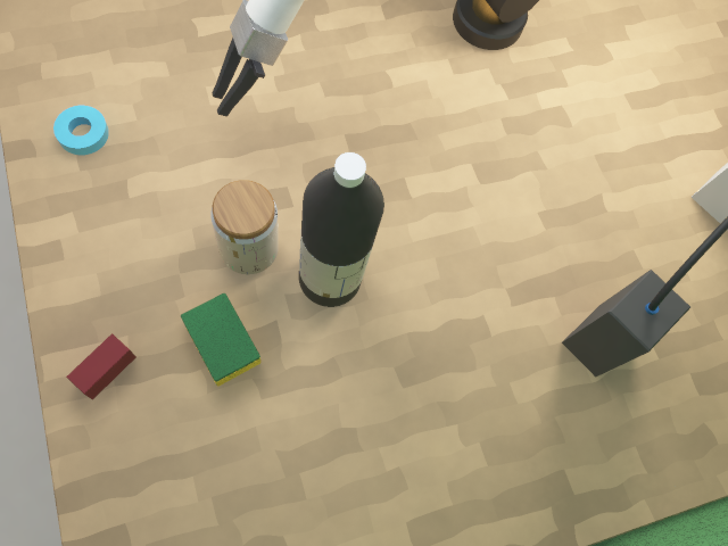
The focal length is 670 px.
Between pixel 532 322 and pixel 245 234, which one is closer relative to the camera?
pixel 245 234

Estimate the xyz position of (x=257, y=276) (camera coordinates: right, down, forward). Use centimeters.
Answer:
(-14.7, 0.6, 92.3)

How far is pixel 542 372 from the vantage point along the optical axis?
920 mm

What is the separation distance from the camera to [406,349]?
910 millimetres

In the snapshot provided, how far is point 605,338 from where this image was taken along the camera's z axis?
84.3 cm

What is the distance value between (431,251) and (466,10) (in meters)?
0.417

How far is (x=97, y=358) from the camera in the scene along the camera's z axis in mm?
820

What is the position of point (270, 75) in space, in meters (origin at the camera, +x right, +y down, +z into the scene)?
(-0.147, -0.308, 1.041)

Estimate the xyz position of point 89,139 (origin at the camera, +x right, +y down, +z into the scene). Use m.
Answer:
(-0.392, -0.190, 0.947)

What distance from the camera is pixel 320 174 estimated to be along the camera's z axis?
0.710 metres

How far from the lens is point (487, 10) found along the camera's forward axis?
105.9 centimetres

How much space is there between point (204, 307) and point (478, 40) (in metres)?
0.618

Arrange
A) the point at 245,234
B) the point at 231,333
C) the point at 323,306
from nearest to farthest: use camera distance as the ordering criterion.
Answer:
1. the point at 245,234
2. the point at 231,333
3. the point at 323,306

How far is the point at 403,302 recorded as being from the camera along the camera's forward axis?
93.4 centimetres

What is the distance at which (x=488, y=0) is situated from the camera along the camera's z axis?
102.5 cm

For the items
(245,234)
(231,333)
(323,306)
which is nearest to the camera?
(245,234)

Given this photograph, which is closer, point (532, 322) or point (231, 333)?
point (231, 333)

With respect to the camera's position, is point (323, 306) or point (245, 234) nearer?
point (245, 234)

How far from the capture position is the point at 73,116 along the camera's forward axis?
0.957m

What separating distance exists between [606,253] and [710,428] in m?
0.277

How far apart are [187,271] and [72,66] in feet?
1.251

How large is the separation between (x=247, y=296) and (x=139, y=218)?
0.191 meters

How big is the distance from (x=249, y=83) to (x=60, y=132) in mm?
304
